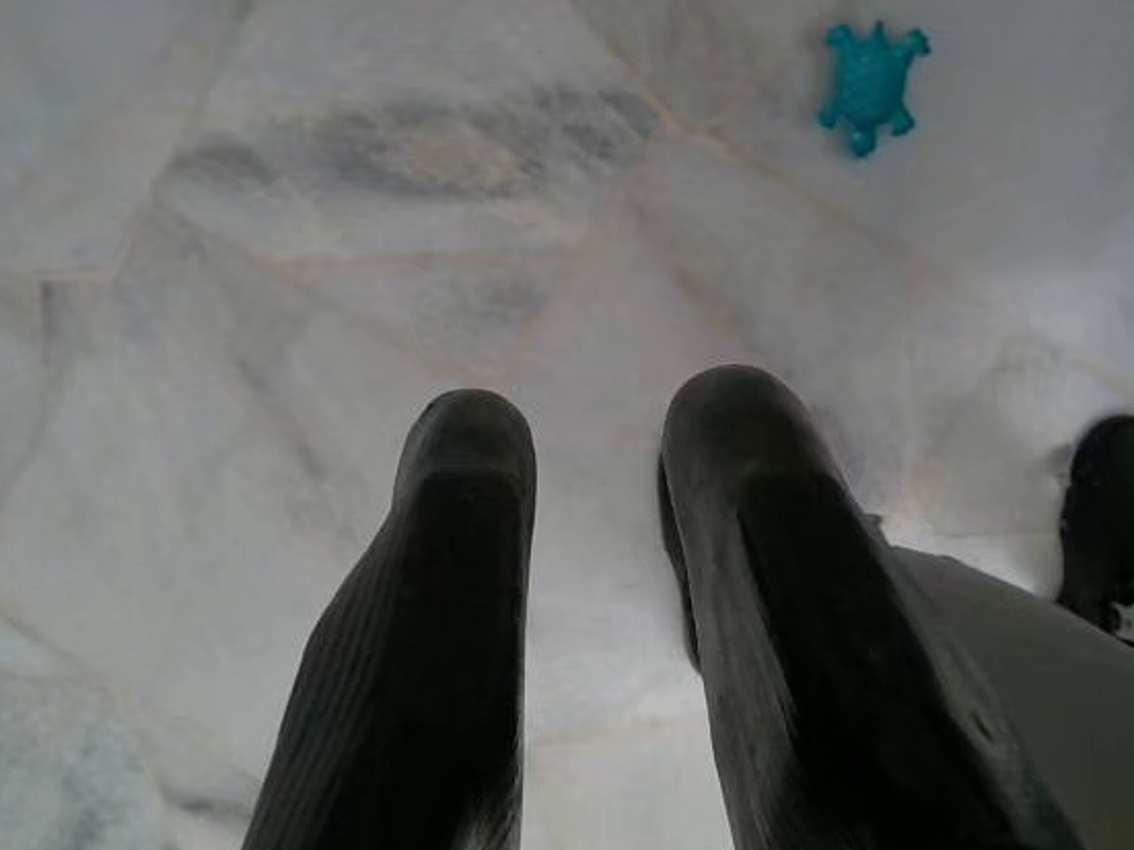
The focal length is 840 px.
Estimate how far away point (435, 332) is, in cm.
64.3
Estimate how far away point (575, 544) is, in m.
0.643
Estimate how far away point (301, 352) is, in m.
0.656
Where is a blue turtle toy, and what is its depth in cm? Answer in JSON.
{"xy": [869, 81], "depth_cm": 57.8}
